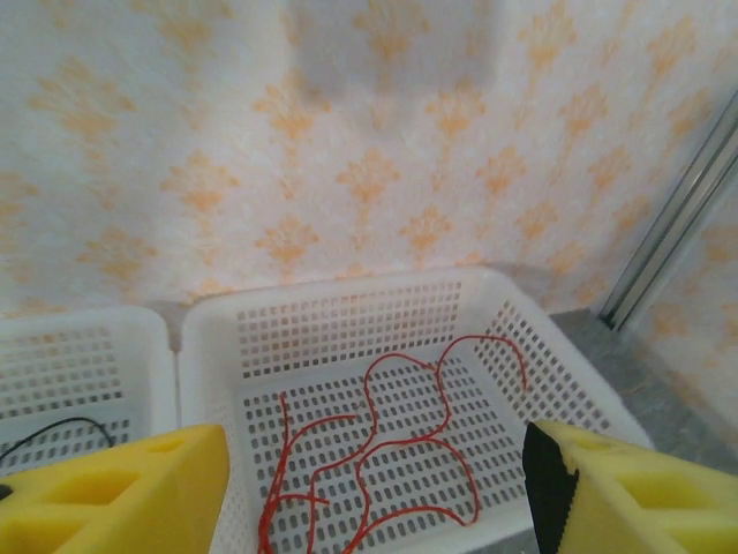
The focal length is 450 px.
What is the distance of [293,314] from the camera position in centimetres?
45.7

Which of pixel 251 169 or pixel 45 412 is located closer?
pixel 251 169

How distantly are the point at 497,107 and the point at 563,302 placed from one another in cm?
34.3

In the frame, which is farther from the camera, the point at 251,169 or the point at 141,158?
the point at 251,169

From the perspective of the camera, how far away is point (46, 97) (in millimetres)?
289

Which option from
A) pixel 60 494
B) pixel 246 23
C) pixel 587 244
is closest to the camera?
pixel 60 494

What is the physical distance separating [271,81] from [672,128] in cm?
43.8

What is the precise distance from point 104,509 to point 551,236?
0.552 m

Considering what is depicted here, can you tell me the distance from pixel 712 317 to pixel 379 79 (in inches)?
20.27

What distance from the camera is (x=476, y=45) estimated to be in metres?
0.362

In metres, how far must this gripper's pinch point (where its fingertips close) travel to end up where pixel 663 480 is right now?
0.051

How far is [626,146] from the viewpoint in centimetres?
48.6

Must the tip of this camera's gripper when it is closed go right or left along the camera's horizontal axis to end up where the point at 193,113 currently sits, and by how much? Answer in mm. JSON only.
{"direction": "left", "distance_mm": 124}

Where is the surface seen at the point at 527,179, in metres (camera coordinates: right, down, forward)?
(0.171, -0.103, 0.471)

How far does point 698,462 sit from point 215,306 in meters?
0.526

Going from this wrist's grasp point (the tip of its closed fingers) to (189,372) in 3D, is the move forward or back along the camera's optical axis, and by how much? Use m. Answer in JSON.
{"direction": "forward", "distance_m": 0.266}

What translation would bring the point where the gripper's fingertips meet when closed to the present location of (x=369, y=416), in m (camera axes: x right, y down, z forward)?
(0.005, 0.106, 0.370)

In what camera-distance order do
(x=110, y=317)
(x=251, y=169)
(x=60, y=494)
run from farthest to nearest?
(x=110, y=317), (x=251, y=169), (x=60, y=494)

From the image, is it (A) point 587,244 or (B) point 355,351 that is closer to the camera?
(B) point 355,351

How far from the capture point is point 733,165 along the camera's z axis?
1.667 ft

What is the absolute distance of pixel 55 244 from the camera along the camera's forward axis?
35.1 centimetres

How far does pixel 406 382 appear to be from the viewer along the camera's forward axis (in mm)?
502

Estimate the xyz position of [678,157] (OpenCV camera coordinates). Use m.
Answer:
(0.367, -0.140, 0.524)

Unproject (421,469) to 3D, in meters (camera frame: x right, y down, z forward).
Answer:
(0.055, 0.180, 0.425)

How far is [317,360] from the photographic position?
49.2cm

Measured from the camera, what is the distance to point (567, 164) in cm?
47.6

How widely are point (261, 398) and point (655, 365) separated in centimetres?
54.5
